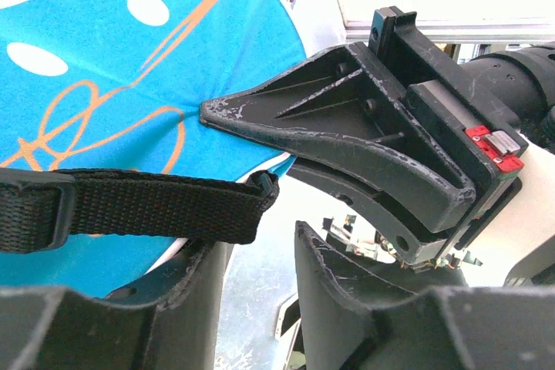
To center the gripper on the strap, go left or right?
Left
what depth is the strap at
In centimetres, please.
7.9 cm
